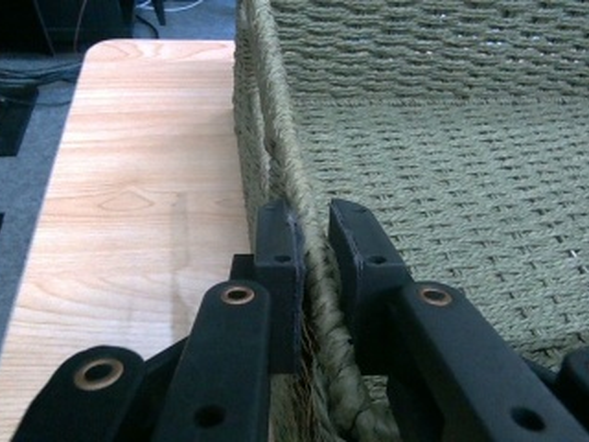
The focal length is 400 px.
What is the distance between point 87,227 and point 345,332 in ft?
0.625

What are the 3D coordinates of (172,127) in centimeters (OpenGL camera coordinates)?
(-8.8, 6.7, -28.3)

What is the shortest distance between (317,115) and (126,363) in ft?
0.852

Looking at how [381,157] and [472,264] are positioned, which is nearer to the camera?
[472,264]

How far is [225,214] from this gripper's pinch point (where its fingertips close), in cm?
13.4

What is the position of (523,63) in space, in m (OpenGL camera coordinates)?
(0.178, 0.123, -0.319)

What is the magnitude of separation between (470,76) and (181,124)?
0.742ft

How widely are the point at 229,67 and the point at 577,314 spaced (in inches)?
11.77

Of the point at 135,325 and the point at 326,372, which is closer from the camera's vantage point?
the point at 326,372

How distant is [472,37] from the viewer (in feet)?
0.977

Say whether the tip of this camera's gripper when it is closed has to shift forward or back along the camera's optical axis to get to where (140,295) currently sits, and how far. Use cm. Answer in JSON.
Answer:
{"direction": "forward", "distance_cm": 8.7}

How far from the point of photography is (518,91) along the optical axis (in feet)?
1.092

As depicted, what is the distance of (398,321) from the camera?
7.5cm

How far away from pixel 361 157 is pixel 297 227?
18.3 cm

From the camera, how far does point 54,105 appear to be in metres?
1.167

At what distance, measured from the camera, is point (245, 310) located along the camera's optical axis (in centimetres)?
7.0

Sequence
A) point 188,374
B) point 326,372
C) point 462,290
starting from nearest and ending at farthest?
point 188,374, point 326,372, point 462,290

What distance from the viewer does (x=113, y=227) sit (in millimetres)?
224

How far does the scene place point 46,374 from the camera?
17.2 cm

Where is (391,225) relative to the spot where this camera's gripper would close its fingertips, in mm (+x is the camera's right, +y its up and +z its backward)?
(52, 5, -123)

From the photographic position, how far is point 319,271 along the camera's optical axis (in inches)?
3.65

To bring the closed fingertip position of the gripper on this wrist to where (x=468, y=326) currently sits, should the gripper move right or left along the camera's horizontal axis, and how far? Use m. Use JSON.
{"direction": "right", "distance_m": 0.025}

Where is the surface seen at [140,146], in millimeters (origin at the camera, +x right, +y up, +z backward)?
(-105, 51, -268)

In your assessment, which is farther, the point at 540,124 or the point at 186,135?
the point at 540,124

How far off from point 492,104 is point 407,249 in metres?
0.177

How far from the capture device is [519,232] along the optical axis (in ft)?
0.795

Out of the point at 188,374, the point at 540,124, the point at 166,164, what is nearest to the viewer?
the point at 188,374
